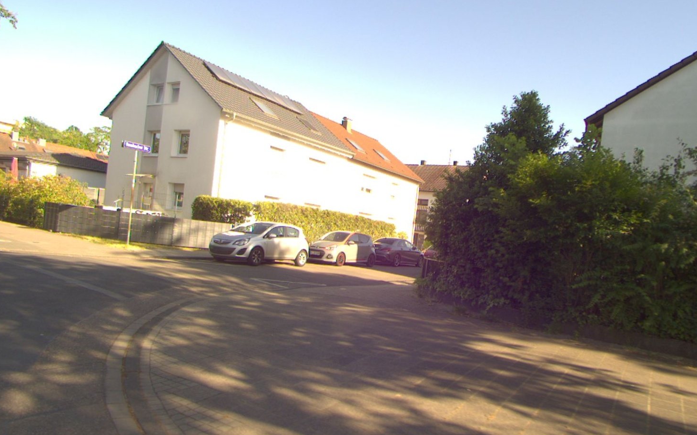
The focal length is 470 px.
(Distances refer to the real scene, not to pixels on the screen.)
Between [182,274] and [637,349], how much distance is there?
962 centimetres

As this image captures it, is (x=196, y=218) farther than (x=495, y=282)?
Yes

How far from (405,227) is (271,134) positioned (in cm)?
1695

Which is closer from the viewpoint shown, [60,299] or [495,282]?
[60,299]

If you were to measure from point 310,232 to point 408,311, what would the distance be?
47.7 ft

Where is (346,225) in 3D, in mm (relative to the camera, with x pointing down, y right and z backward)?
(443, -56, -25520)

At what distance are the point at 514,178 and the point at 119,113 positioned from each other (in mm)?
27959

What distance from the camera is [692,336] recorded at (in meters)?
6.74

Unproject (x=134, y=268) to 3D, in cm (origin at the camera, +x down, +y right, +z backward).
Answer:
(119, -513, -1167)

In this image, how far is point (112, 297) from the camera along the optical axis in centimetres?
784

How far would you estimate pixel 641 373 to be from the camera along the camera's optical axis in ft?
19.0

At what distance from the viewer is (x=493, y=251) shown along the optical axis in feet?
29.6

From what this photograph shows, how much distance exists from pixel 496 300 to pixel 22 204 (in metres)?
20.5

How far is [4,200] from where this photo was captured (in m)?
21.2

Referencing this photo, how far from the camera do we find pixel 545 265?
829cm

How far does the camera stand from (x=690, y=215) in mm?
7200

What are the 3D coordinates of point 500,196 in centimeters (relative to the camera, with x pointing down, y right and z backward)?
(-38, 283, -859)

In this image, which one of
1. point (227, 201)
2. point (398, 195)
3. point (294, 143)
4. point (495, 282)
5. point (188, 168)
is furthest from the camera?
point (398, 195)

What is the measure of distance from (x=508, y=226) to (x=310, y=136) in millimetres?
22534

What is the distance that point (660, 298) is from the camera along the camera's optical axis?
718cm

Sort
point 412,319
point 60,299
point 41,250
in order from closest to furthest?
point 60,299 → point 412,319 → point 41,250

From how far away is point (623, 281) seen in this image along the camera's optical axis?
763 cm

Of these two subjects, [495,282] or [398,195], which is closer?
[495,282]
